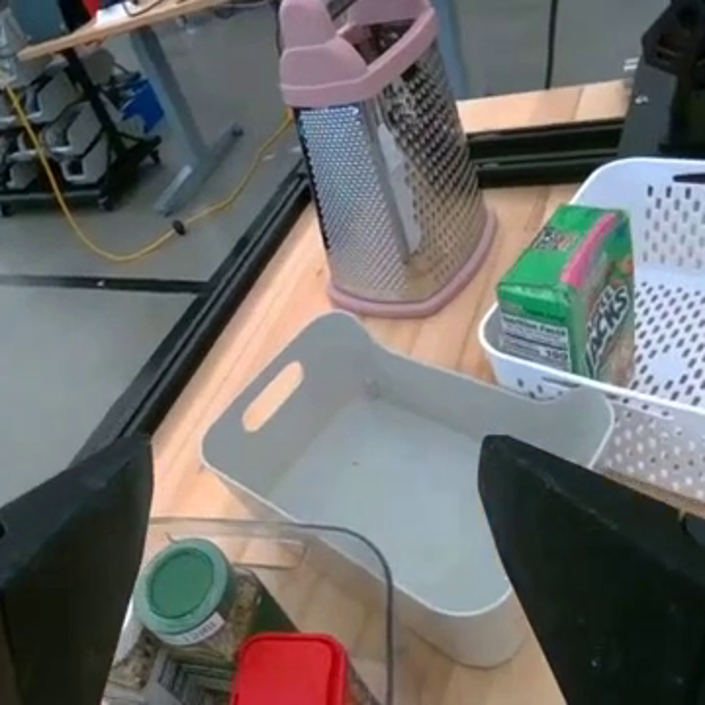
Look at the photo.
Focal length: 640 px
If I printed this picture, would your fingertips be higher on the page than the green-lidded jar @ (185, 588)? yes
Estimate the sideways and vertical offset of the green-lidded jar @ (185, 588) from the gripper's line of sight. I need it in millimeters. 45 mm to the left, then 133 mm down
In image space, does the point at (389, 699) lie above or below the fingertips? below
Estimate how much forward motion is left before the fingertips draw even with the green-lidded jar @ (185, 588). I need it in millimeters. 129 mm
